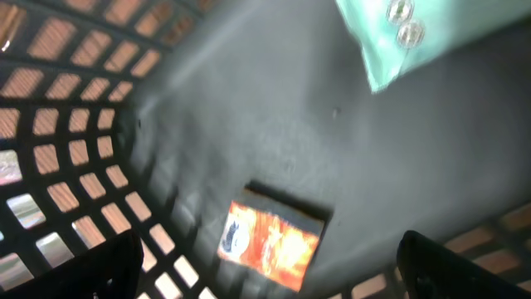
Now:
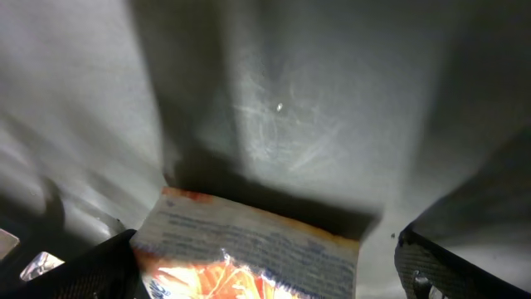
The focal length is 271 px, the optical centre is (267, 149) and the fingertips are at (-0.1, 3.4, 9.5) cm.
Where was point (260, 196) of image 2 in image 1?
[283, 198]
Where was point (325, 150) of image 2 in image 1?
[312, 176]
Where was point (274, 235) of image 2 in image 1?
[289, 211]
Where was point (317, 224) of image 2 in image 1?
[306, 212]
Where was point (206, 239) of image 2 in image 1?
[261, 205]
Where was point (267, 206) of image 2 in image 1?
[286, 202]
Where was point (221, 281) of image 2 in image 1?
[263, 225]
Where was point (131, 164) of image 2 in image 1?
[224, 183]
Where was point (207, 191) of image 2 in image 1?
[261, 192]
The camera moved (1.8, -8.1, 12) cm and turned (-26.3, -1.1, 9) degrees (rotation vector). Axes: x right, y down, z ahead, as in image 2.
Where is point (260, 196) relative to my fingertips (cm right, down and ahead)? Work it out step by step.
Same point in image 1: (283, 198)
Lens distortion: small
Corrected for the turn = (283, 198) rotated by (26.3, 1.1, -9) degrees = (286, 68)
Disparity in y = 68 - 196 = -128 px
Pixels from centre = 68 - 149 = -81 px
Depth = (focal length * move down - pixels from centre * move ahead) / disparity = (271 * (-8.1) - (-81) * 12) / (-128) = (-2195.1 - (-972)) / (-128) = -1223.1 / (-128) = 9.6 cm
Right of the camera = (x - centre x) * depth / focal length = (260 - 267) * 9.6 / 271 = -0.2 cm
Down from the camera = (y - centre y) * depth / focal length = (196 - 149) * 9.6 / 271 = 1.7 cm
From the fingertips = (right, down, depth) - fingertips = (-0.2, 1.7, 9.6) - (-0.1, 3.4, 9.5) = (-0.1, -1.7, 0.1) cm
Would the fingertips close on that exact spot? maybe
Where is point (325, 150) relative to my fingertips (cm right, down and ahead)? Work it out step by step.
Same point in image 1: (312, 176)
Lens distortion: small
Corrected for the turn = (312, 176) rotated by (26.3, 1.1, -9) degrees = (314, 39)
Disparity in y = 39 - 150 = -111 px
Pixels from centre = 39 - 149 = -110 px
Depth = (focal length * move down - pixels from centre * move ahead) / disparity = (271 * (-8.1) - (-110) * 12) / (-111) = (-2195.1 - (-1320)) / (-111) = -875.1 / (-111) = 7.9 cm
Right of the camera = (x - centre x) * depth / focal length = (325 - 267) * 7.9 / 271 = 1.7 cm
Down from the camera = (y - centre y) * depth / focal length = (150 - 149) * 7.9 / 271 = 0.0 cm
From the fingertips = (right, down, depth) - fingertips = (1.7, 0.0, 7.9) - (-0.1, 3.4, 9.5) = (1.8, -3.4, -1.6) cm
Would the fingertips close on that exact spot? no
